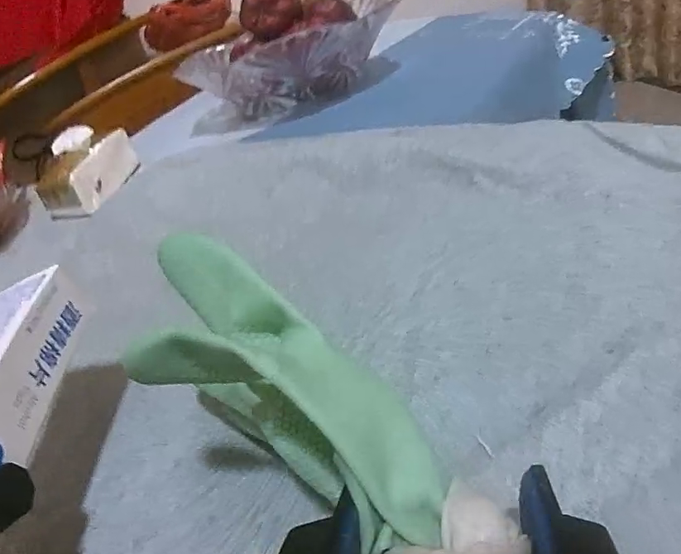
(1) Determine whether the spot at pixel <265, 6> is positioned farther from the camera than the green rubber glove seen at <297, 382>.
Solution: yes
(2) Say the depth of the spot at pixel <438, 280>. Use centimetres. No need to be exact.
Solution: Approximately 22 centimetres.
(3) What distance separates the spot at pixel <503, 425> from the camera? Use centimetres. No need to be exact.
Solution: Estimated at 16 centimetres.
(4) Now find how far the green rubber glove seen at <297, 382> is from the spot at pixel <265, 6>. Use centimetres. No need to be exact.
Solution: 51 centimetres or so.
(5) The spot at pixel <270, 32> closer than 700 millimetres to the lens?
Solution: yes
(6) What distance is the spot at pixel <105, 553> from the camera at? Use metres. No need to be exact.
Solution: Roughly 0.16 metres.
